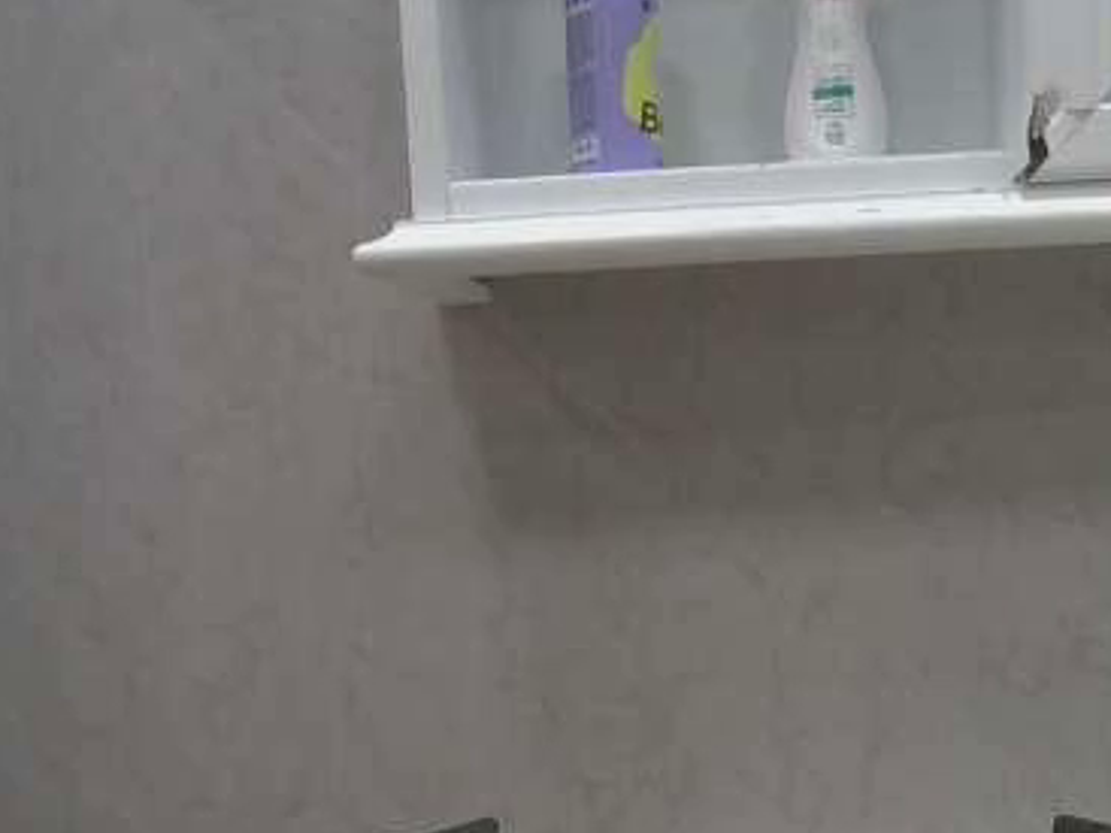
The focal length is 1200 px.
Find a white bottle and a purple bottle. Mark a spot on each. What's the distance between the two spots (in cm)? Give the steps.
White bottle: at (837, 104), depth ≈ 56.2 cm
Purple bottle: at (613, 4), depth ≈ 55.2 cm
Offset across the image ≈ 11.4 cm
Depth offset = 56.2 - 55.2 = 1.0 cm
Straight-line distance = √(offset across the image² + depth offset²) = √(11.4² + 1.0²) = 11.4 cm
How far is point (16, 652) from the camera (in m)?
0.693
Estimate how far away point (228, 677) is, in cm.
68.4
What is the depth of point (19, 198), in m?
0.665
